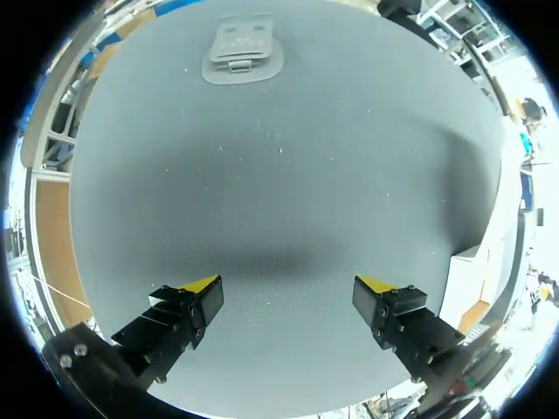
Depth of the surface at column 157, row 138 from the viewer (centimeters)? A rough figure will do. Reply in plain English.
Approximately 13 centimetres.

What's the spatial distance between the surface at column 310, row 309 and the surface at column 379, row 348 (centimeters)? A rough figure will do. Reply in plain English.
Close to 13 centimetres.

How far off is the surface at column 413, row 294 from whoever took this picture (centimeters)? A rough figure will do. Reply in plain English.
Somewhere near 7 centimetres.

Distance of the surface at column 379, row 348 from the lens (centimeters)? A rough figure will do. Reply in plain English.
It's 17 centimetres away.

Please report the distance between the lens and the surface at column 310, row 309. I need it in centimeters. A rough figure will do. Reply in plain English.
Approximately 15 centimetres.

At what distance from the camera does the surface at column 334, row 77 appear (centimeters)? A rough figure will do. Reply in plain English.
15 centimetres from the camera.

